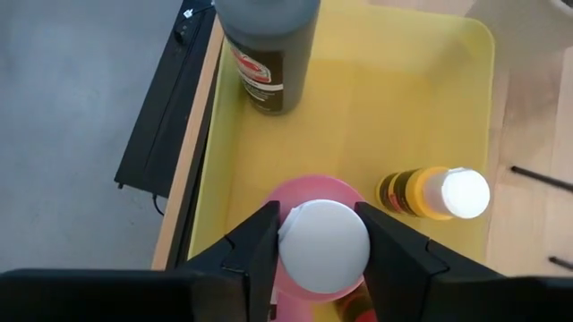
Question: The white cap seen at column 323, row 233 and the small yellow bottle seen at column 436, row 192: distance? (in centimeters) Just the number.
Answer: 9.3

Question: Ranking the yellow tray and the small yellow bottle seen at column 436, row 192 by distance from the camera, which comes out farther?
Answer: yellow tray

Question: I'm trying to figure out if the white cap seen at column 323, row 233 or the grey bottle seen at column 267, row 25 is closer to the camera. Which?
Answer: white cap

